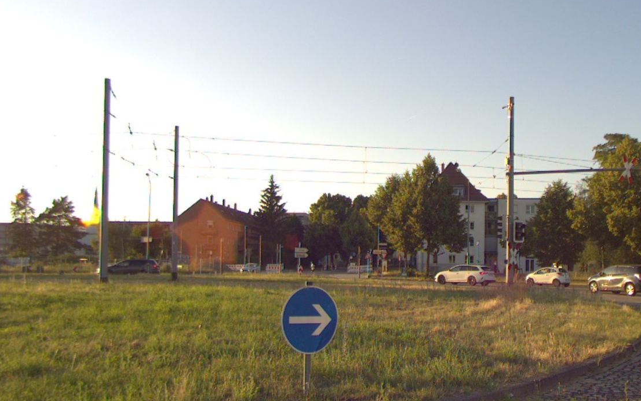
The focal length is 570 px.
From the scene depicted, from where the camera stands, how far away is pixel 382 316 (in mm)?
10626

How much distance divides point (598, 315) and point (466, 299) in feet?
15.0

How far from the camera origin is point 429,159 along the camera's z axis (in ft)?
193

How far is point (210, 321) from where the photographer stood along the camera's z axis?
30.4 ft

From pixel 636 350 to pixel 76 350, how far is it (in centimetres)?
763

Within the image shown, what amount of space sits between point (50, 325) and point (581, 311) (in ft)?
35.3

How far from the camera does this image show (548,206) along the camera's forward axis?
188 ft

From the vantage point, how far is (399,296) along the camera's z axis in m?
16.2

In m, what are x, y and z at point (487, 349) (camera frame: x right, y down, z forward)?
(2.23, 1.90, 7.29)

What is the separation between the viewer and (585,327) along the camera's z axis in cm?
967

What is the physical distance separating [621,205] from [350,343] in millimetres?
42307

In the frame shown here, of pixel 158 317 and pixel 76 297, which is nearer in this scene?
pixel 158 317

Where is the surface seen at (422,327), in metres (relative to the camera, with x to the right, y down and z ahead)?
(1.71, 2.03, 9.32)

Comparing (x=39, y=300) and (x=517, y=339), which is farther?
(x=39, y=300)

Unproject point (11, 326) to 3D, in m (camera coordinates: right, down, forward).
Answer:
(-4.44, 1.77, 8.59)

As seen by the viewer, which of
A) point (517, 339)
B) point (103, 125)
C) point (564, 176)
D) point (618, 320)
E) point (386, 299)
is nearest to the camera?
point (517, 339)

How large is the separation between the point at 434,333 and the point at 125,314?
5224mm

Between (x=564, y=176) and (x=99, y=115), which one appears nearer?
(x=99, y=115)

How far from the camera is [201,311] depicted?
1036 cm

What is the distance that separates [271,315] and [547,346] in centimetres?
455

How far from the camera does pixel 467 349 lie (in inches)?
280

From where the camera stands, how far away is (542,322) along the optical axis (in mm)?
10436

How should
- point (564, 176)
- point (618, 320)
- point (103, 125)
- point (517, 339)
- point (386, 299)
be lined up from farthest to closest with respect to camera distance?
point (564, 176), point (103, 125), point (386, 299), point (618, 320), point (517, 339)
